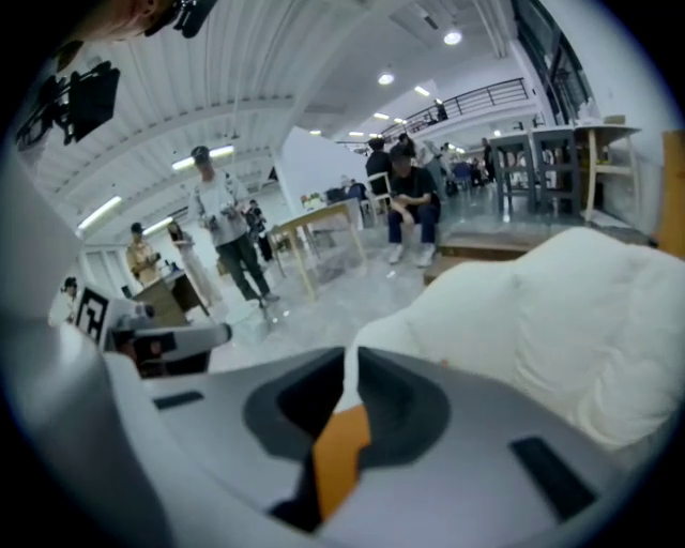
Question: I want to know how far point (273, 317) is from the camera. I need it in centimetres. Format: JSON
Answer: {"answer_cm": 133}

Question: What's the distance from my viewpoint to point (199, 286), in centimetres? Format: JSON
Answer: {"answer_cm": 205}

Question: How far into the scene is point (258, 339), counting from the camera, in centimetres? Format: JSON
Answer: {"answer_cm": 104}

